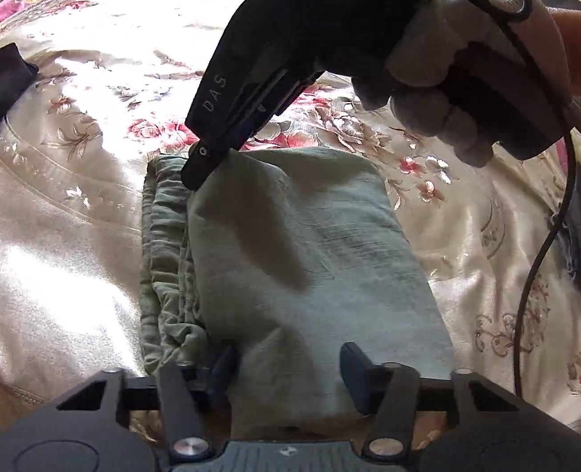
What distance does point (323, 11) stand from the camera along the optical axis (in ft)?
0.35

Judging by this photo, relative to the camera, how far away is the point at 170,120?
30.2 cm

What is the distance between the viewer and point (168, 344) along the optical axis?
15.0cm

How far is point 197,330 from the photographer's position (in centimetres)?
15.3

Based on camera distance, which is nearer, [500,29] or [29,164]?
[500,29]

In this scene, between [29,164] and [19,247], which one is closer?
[19,247]

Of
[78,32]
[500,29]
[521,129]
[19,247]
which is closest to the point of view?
[500,29]

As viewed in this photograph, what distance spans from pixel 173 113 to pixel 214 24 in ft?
1.06

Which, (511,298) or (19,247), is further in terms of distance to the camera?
(511,298)

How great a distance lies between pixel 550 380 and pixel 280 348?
1.047 ft

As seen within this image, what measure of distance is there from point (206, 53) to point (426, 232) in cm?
38.7

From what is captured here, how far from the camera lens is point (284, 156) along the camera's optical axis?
0.22 meters

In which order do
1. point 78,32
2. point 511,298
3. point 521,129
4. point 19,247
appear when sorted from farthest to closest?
point 78,32 > point 511,298 > point 19,247 > point 521,129

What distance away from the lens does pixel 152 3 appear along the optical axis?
1.758 feet

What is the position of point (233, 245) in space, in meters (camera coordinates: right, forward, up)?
(-0.028, 0.166, -0.004)

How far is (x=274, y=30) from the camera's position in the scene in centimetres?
10.9

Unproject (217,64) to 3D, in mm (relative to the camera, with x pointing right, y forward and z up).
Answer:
(-29, 120, 70)

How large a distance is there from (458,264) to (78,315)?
325 mm

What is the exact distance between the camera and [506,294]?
296 mm

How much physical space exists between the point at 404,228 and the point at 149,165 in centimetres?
23.5

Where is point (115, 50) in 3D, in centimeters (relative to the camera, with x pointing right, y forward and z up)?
(-25.1, 37.8, 27.7)

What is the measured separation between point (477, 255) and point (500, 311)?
6.6cm

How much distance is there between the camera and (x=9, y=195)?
20.6cm
